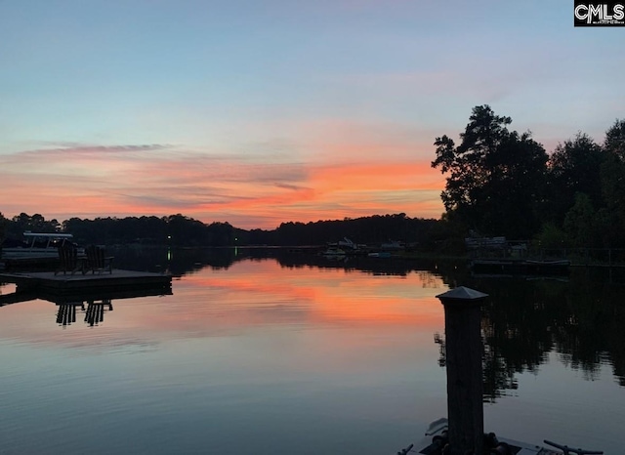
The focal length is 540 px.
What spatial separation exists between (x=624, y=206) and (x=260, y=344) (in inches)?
1623

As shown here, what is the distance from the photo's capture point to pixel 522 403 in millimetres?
8930

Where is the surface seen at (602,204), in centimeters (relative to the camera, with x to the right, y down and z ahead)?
(3157, -250, 5897)

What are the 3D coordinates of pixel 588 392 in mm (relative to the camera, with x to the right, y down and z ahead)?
(4830, 2881, 9469)

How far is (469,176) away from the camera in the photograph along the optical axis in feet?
233

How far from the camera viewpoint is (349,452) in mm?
6945

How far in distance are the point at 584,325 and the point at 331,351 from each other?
8.49m

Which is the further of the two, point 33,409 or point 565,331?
point 565,331

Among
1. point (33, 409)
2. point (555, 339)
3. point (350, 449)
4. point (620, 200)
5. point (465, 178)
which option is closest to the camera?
point (350, 449)

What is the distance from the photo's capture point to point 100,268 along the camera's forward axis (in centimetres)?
3403

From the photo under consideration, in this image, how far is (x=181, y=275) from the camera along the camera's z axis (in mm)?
45531

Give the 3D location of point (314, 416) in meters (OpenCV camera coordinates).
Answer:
(0.04, 2.93, 8.38)

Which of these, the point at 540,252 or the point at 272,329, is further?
the point at 540,252

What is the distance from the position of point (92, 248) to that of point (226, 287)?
8.51m

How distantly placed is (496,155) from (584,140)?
33.9ft

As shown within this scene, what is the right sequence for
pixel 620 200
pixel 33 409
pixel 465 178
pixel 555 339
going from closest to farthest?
pixel 33 409 < pixel 555 339 < pixel 620 200 < pixel 465 178

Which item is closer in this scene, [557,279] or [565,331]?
[565,331]

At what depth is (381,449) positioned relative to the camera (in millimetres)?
7016

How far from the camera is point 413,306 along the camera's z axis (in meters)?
22.3

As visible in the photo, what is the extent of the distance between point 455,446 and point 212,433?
3.64 meters

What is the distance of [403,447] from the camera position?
7070mm

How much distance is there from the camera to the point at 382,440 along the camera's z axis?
24.1ft

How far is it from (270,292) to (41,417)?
22.1m
